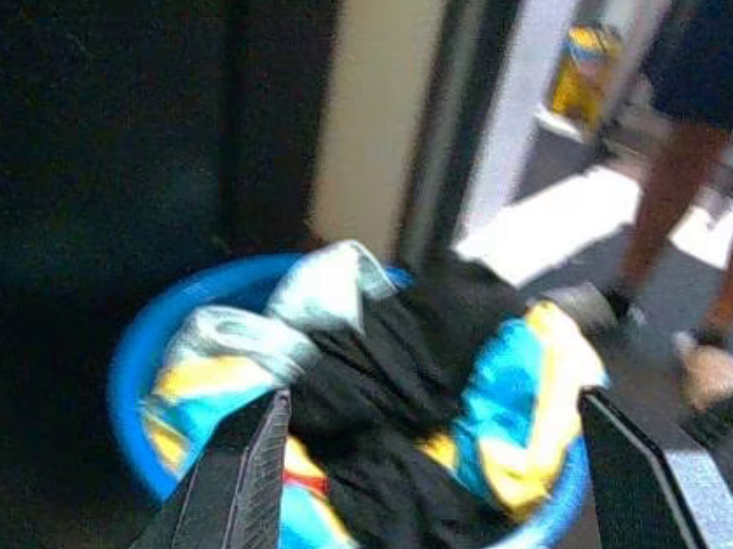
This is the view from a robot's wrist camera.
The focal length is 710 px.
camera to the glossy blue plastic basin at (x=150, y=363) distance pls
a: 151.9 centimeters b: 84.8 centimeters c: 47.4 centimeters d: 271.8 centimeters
c
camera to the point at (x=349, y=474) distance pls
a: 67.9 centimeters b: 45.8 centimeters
b
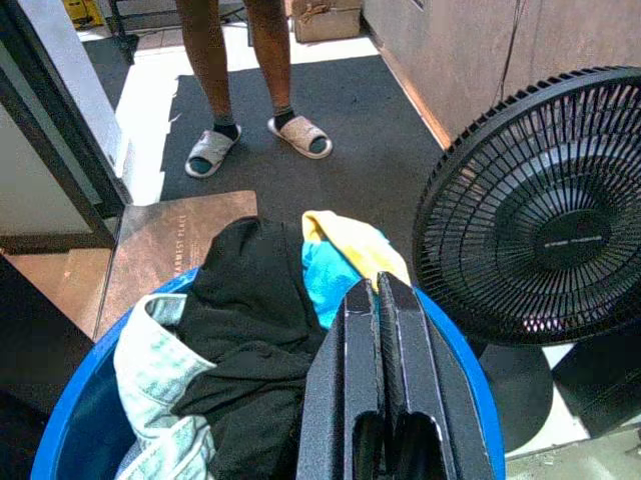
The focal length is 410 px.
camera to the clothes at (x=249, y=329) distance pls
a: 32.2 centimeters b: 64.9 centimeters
a
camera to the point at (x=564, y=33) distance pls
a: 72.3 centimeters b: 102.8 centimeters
a
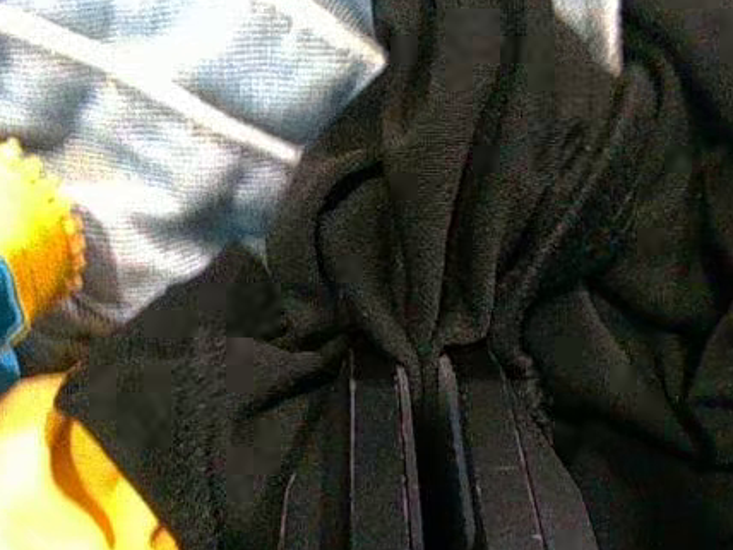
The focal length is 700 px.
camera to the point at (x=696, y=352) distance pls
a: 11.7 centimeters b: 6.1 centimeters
a
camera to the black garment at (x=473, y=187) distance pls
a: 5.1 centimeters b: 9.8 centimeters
b
